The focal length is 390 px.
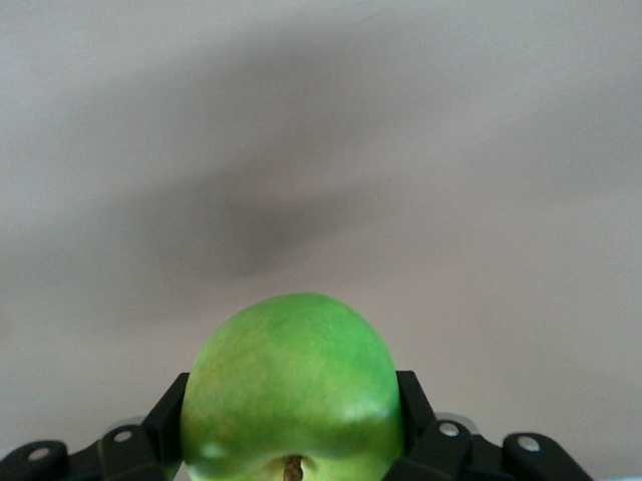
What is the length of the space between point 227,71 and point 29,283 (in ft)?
1.042

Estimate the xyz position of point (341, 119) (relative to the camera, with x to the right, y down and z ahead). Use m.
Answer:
(0.014, -0.097, 0.307)

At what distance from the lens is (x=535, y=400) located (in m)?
0.498

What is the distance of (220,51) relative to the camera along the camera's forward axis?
282 millimetres

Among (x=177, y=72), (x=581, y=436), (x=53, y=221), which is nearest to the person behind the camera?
(x=177, y=72)

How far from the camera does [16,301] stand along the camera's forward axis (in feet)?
1.387

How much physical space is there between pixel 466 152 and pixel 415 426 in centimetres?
25.7

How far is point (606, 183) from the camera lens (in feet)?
1.086

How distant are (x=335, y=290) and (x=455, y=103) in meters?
0.209

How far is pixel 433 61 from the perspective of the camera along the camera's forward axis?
0.926 feet

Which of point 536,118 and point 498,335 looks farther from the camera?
point 498,335

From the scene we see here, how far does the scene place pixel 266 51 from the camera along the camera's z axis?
28.1 cm

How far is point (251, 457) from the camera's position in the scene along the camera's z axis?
11.3cm

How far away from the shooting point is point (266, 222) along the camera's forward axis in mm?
361

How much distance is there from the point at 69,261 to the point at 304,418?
376mm

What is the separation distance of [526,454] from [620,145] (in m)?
0.318

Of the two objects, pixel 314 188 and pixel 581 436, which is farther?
pixel 581 436

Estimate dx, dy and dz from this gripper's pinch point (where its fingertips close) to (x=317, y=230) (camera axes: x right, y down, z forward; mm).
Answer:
(5, -70, 201)

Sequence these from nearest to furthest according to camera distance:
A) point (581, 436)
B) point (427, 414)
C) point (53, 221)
point (427, 414) → point (53, 221) → point (581, 436)

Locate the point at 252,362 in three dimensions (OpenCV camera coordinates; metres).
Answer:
(-0.022, 0.037, 0.118)

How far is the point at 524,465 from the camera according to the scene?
0.092m

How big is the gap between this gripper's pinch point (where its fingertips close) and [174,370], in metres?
0.375

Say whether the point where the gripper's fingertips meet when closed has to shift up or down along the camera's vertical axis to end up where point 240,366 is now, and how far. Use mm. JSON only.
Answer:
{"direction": "up", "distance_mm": 22}

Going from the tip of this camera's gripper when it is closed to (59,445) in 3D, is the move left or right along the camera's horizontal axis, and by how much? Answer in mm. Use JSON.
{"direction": "left", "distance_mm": 61}

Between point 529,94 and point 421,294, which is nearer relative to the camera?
point 529,94

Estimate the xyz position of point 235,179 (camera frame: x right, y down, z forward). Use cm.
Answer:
(-7.7, -5.4, 33.8)

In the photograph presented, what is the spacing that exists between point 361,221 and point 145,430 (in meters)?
0.270
